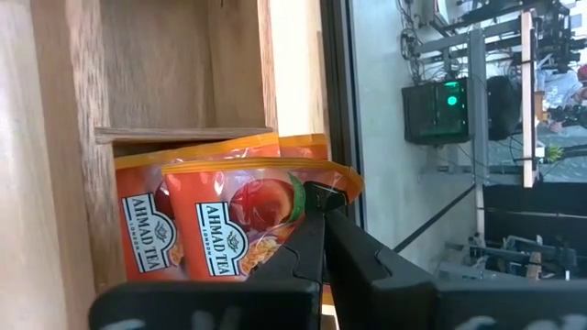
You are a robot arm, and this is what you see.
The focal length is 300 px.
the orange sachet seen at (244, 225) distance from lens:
0.12 m
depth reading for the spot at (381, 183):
2.13 m
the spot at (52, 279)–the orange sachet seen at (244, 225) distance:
0.08 m
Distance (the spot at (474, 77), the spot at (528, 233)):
2.64 m
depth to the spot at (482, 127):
2.21 m
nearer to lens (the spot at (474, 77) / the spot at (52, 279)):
the spot at (52, 279)
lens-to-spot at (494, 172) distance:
2.35 m
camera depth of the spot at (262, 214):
0.12 m
